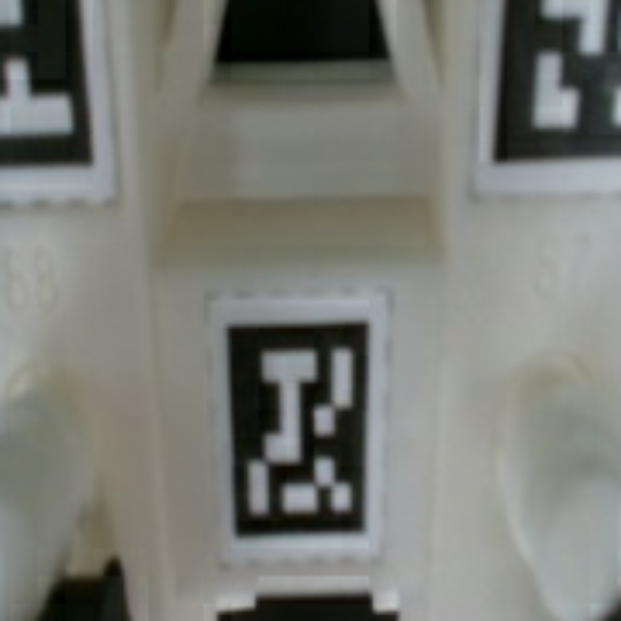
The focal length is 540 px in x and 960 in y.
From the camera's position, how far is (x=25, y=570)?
0.062 metres

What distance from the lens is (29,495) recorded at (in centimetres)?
6.3

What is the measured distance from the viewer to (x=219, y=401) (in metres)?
0.078

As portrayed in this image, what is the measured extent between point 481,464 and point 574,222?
0.074 ft

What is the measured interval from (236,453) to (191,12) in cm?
3.5

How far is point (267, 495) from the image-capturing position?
81 mm

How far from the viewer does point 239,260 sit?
0.074m

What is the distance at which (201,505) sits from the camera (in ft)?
0.267

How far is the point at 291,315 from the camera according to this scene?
7.5 cm

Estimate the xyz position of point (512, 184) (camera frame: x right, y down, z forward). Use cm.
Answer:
(2.6, -0.9, 7.0)

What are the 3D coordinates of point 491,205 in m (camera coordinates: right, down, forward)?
(0.023, -0.008, 0.070)

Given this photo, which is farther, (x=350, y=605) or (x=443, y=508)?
(x=350, y=605)

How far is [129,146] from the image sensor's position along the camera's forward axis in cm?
7.0

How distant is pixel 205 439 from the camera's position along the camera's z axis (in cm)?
7.9

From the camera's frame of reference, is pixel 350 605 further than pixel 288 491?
Yes

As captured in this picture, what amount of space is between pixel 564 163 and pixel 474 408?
0.022 metres

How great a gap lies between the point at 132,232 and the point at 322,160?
2.6 centimetres

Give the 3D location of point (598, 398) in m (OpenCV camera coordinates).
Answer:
(0.040, 0.007, 0.075)

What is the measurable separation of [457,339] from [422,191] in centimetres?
1.3

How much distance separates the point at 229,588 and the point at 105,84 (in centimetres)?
4.5
